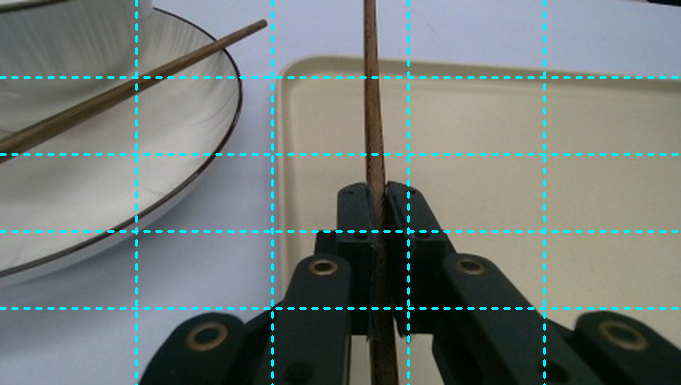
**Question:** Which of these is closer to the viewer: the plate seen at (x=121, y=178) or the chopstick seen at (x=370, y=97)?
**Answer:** The chopstick.

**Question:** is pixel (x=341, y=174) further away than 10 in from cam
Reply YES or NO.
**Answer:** NO.

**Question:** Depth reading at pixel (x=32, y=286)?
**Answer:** Approx. 5 in.

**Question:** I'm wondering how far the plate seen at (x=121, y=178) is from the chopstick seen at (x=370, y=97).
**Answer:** Approx. 4 in.

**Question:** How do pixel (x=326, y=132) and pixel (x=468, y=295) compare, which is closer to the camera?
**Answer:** Pixel (x=468, y=295).

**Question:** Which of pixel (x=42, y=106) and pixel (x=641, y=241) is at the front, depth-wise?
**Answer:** Pixel (x=42, y=106).

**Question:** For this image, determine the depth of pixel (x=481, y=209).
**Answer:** Approx. 7 in.

